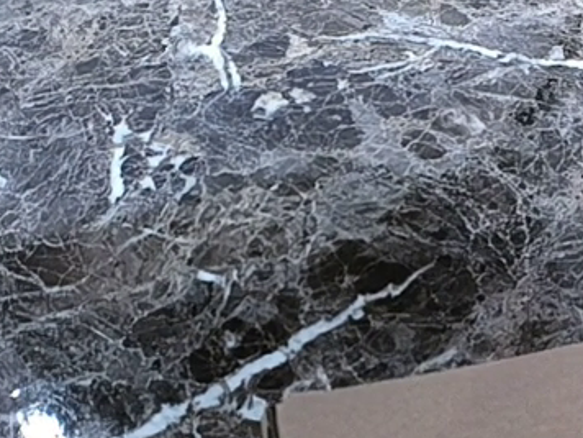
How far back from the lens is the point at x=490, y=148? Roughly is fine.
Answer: roughly 24 cm
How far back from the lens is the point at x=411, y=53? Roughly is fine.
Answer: roughly 26 cm
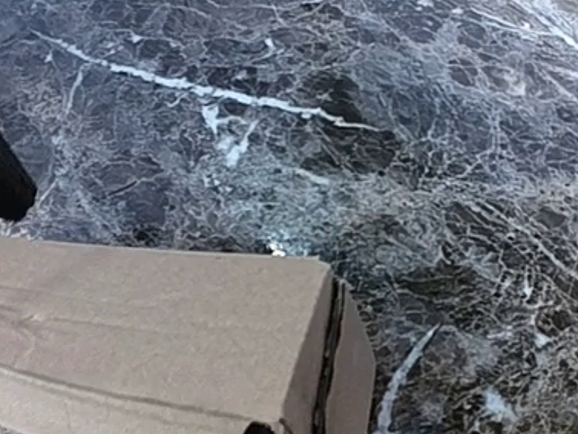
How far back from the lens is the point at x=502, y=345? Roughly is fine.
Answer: roughly 18 cm
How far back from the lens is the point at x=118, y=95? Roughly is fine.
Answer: roughly 29 cm
